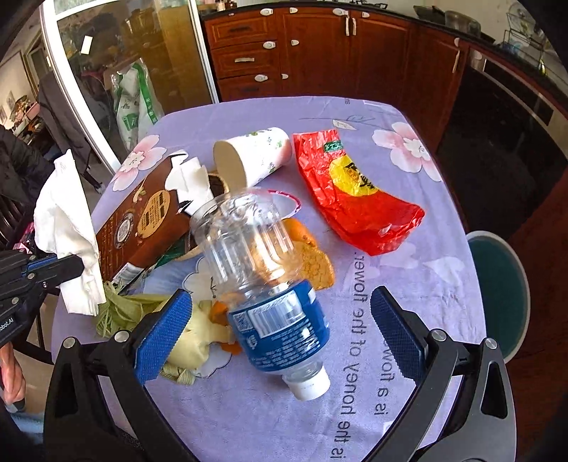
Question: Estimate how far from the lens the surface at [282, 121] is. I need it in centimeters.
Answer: ~36.2 cm.

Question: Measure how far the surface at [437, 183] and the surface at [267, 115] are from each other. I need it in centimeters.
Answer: ~32.3 cm.

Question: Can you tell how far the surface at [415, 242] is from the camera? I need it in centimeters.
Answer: ~21.1 cm.

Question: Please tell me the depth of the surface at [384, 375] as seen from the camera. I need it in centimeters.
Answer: ~14.3 cm.

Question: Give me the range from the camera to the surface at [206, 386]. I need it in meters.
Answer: ~0.148 m.

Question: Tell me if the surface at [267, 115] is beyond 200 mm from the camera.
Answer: Yes.

